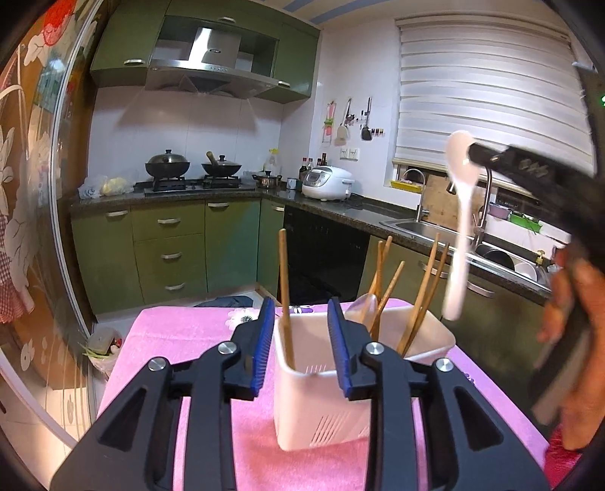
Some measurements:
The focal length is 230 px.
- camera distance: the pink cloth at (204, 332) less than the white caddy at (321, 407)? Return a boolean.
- False
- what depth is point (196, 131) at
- About 1.576 m.
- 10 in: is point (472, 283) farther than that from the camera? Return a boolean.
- True
